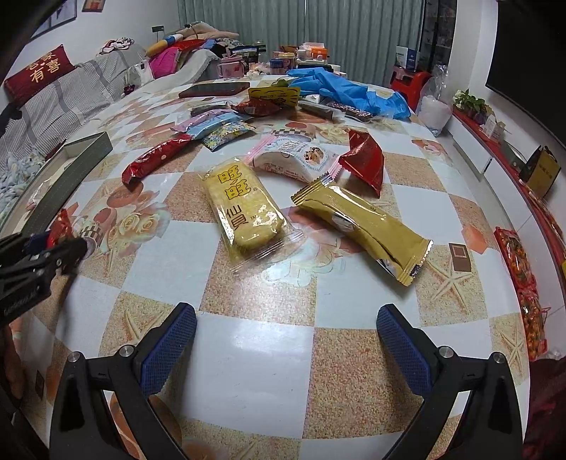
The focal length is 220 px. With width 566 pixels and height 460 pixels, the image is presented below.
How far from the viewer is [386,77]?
213.5cm

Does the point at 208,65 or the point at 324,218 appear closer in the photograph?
the point at 324,218

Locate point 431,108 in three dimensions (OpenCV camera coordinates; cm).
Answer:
(123.9, -113.8, 128.1)

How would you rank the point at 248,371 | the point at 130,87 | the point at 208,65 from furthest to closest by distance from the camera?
the point at 208,65
the point at 130,87
the point at 248,371

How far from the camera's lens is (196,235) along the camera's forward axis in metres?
0.14

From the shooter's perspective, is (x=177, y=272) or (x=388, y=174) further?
(x=388, y=174)

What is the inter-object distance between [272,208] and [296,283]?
0.159 ft

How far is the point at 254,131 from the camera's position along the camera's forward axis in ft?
0.77

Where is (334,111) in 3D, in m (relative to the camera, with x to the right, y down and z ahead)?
(0.064, -0.172, 0.246)

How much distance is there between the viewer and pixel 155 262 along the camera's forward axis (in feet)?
0.43

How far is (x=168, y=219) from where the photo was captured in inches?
6.01

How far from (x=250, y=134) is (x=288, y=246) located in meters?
0.16

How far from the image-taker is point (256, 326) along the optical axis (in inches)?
4.30

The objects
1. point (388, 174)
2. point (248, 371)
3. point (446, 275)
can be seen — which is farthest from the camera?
point (388, 174)

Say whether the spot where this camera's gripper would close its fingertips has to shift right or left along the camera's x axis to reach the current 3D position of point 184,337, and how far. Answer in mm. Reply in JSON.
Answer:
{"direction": "left", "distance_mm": 51}

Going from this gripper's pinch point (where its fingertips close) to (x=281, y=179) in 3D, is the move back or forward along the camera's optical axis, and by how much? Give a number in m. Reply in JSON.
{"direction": "forward", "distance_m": 0.048}

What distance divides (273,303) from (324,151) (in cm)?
13.7

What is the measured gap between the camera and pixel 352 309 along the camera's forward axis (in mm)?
114

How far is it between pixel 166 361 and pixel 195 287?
0.06 m

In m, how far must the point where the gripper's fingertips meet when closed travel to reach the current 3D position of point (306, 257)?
0.03

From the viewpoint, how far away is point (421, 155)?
8.28 inches

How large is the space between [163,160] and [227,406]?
0.23 m

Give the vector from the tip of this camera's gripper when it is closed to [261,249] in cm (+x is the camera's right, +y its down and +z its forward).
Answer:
(-1.6, -3.2, 0.8)

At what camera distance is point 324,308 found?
11.5 centimetres

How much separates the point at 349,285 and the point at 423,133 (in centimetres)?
28.7

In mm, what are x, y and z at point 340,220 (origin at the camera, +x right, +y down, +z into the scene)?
(35, -14, 135)

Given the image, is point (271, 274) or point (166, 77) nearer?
point (271, 274)
